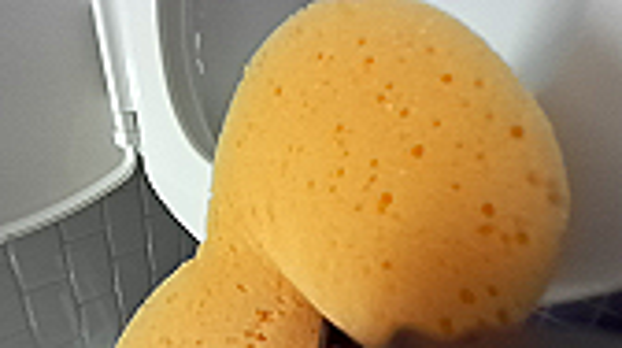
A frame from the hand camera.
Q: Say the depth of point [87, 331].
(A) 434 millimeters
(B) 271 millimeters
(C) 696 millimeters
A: C
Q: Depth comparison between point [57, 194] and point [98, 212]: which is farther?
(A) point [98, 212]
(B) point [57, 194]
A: A
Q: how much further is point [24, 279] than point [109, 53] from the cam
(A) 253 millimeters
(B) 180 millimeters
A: A
